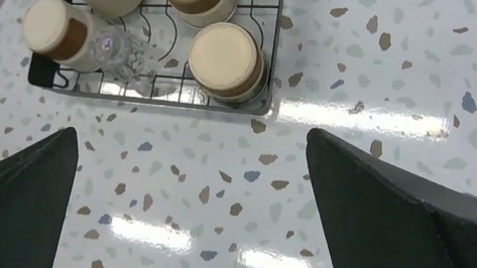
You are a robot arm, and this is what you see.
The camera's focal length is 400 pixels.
**Question:** Measured only along the gripper's pointing direction, how far away from the fingertips is the beige cup located at (60, 29)?
**Answer:** about 24 centimeters

**Question:** Test item: indicate whether the beige cup located at (60, 29) is located left or right of the gripper.
**Answer:** left

